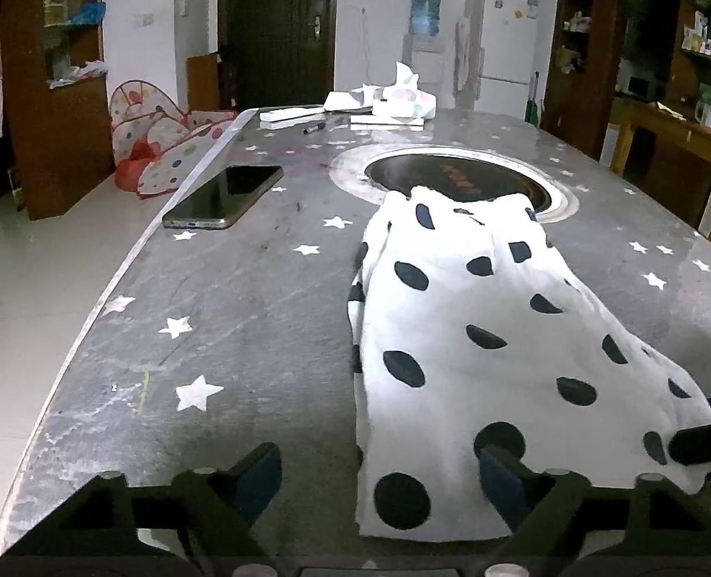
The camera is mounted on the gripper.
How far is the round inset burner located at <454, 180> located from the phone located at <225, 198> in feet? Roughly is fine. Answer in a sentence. The actual distance between the round inset burner located at <454, 180> and the phone located at <225, 198> is close to 1 ft.
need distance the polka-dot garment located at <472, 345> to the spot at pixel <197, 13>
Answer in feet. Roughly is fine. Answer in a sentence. The vector from the polka-dot garment located at <472, 345> to the spot at pixel <197, 13> has a length of 13 ft.
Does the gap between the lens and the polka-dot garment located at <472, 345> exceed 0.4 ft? Yes.
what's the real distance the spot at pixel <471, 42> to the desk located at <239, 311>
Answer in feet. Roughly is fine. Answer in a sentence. As the crow flies, the spot at pixel <471, 42> to the desk located at <239, 311> is 12 ft.
